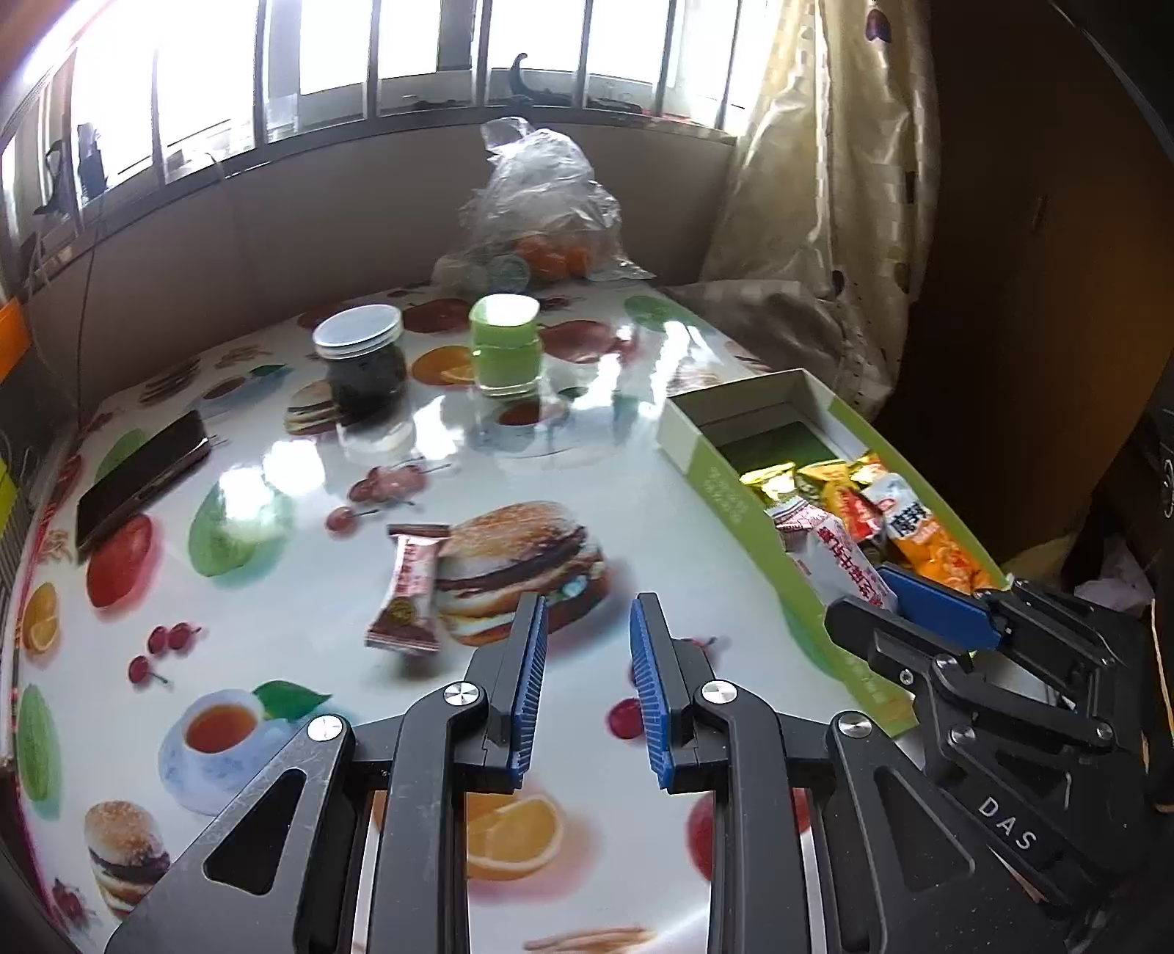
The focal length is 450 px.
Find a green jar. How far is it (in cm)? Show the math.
Location: (507, 346)
Opposite edges: (471, 347), (541, 342)
Apparent size = sqrt((541 - 471)^2 + (347 - 342)^2) = 70 px
True size ≈ 5.1 cm
Depth = focal length * true size / apparent size = 450 * 5.1 / 70 = 32.8 cm
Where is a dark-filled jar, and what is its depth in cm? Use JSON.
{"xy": [356, 346], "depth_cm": 27.7}
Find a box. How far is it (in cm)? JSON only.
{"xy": [695, 432], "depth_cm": 26.1}
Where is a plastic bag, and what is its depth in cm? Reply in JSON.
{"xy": [544, 223], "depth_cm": 41.2}
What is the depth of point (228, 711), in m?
0.154
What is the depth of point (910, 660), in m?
0.101
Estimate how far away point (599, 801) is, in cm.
15.8
